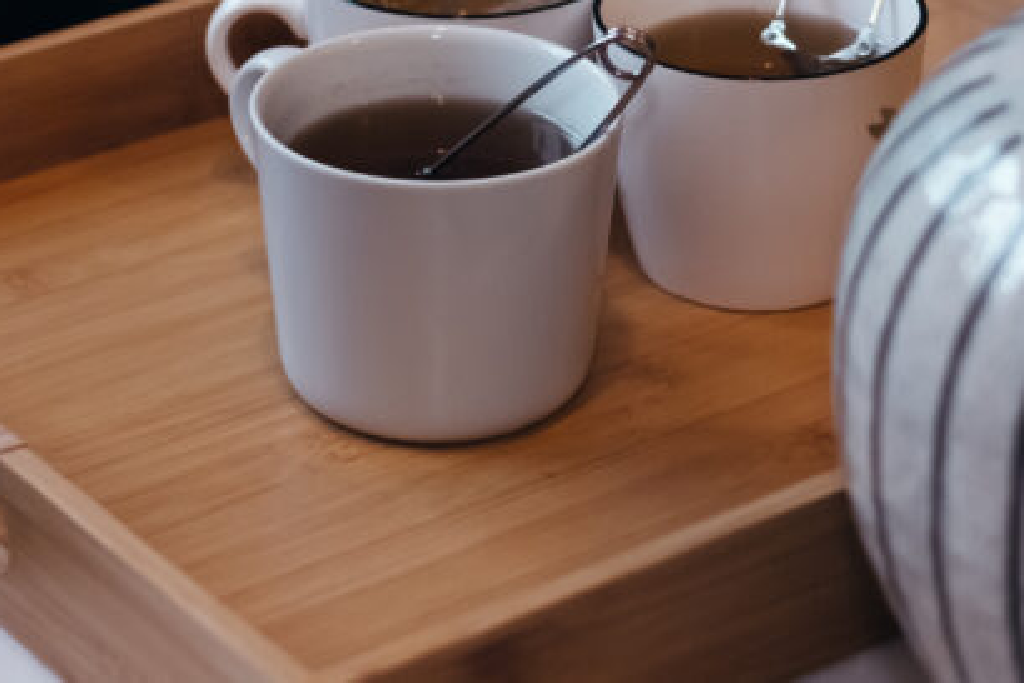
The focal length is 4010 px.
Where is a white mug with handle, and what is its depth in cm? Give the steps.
Position in the image: (436, 246)
Opposite edges: (421, 26), (446, 436)
Apparent span = sqrt((446 - 421)**2 + (436 - 26)**2) = 411 px
Physical span ~ 10.0 cm
Depth = focal length * physical span / apparent span = 4010 * 10.0 / 411 = 97.6 cm
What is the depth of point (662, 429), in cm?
100.4
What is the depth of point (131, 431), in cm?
100.1
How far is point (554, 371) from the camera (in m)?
0.993
